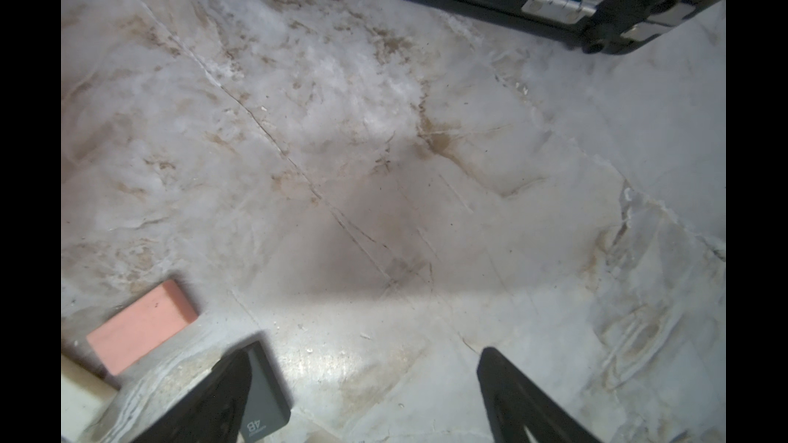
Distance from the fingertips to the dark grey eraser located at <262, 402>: 0.08 metres.
